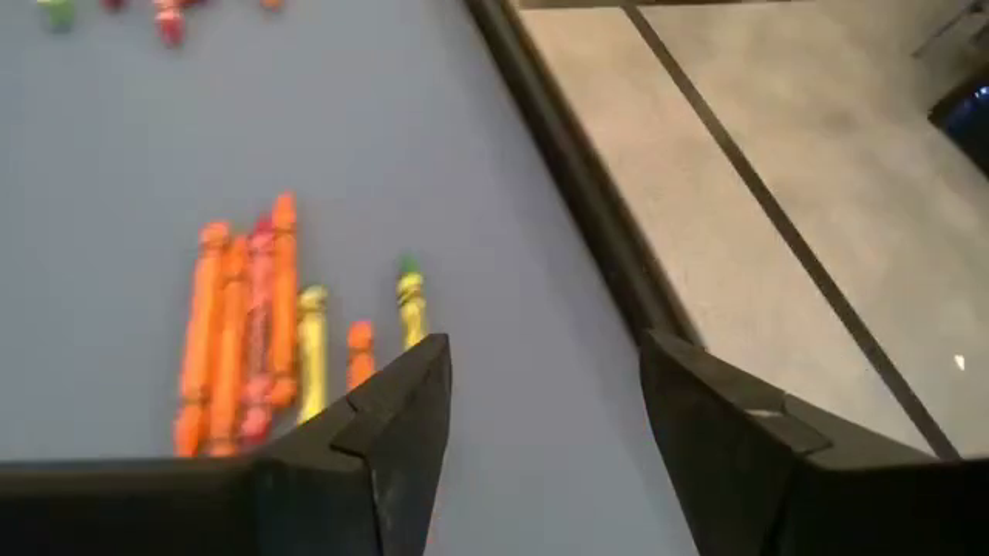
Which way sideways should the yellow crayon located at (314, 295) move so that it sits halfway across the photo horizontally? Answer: right
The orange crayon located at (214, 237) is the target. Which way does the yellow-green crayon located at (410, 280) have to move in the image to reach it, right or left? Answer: left
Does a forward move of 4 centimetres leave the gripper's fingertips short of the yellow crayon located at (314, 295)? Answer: yep
